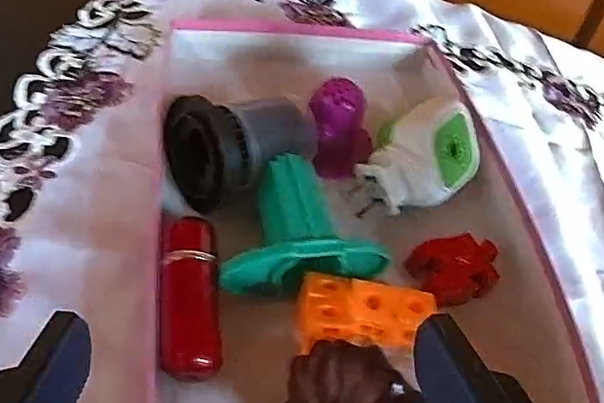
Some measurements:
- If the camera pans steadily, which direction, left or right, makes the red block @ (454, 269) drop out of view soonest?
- left
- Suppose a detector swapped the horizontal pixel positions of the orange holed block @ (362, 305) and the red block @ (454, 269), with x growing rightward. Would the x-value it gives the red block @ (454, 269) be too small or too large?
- too small
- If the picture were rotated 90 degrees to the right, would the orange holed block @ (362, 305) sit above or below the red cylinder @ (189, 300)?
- below
